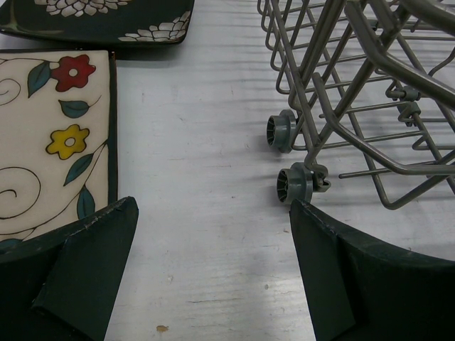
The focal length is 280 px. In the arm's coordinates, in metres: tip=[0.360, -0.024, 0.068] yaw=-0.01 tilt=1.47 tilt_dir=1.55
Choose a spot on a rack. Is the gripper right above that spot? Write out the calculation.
Rack: at (379, 44)
Going straight down, the gripper lands at: (207, 242)
Gap right in the picture: about 0.056 m
Gap up in the picture: about 0.028 m
Picture right, in the arm's axes = (cos(yaw), sin(yaw)) = (cos(-0.01), sin(-0.01)) = (1.000, -0.010)
Picture up, in the arm's axes = (-sin(yaw), cos(yaw)) = (0.010, 1.000)
Move = gap right * picture right + gap up * picture up = 0.056 * (1.000, -0.010) + 0.028 * (0.010, 1.000) = (0.056, 0.027) m
Goal = tip + move = (0.360, -0.024) + (0.056, 0.027) = (0.416, 0.003) m
Distance to move = sqrt(0.056^2 + 0.027^2) = 0.062 m
Lined up (within 0.02 m)? 0.062 >= 0.02, so no
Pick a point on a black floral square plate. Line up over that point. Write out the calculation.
Black floral square plate: at (103, 23)
Going straight down, the gripper lands at: (207, 242)
Gap right in the picture: about -0.125 m
Gap up in the picture: about 0.241 m
Picture right, in the arm's axes = (cos(yaw), sin(yaw)) = (cos(-0.01), sin(-0.01)) = (1.000, -0.010)
Picture up, in the arm's axes = (-sin(yaw), cos(yaw)) = (0.010, 1.000)
Move = gap right * picture right + gap up * picture up = -0.125 * (1.000, -0.010) + 0.241 * (0.010, 1.000) = (-0.123, 0.242) m
Goal = tip + move = (0.360, -0.024) + (-0.123, 0.242) = (0.237, 0.218) m
Distance to move = sqrt((-0.123)^2 + 0.242^2) = 0.271 m
Already lined up (within 0.02 m)? 0.271 >= 0.02, so no
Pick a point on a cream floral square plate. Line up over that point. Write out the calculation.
Cream floral square plate: at (59, 94)
Going straight down, the gripper lands at: (207, 242)
Gap right in the picture: about -0.137 m
Gap up in the picture: about 0.126 m
Picture right, in the arm's axes = (cos(yaw), sin(yaw)) = (cos(-0.01), sin(-0.01)) = (1.000, -0.010)
Picture up, in the arm's axes = (-sin(yaw), cos(yaw)) = (0.010, 1.000)
Move = gap right * picture right + gap up * picture up = -0.137 * (1.000, -0.010) + 0.126 * (0.010, 1.000) = (-0.136, 0.127) m
Goal = tip + move = (0.360, -0.024) + (-0.136, 0.127) = (0.224, 0.103) m
Distance to move = sqrt((-0.136)^2 + 0.127^2) = 0.186 m
Already lined up (within 0.02 m)? 0.186 >= 0.02, so no
